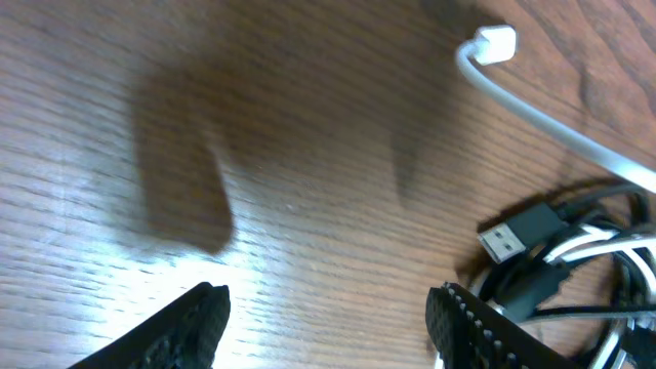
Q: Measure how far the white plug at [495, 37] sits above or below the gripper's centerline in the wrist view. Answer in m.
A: up 0.068
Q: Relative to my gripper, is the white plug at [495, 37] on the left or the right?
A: right
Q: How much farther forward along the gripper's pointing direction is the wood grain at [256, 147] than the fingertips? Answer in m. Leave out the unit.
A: 0.025
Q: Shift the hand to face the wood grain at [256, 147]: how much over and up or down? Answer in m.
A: left 0.022 and up 0.038
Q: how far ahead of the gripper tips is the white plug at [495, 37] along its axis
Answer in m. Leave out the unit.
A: 0.049
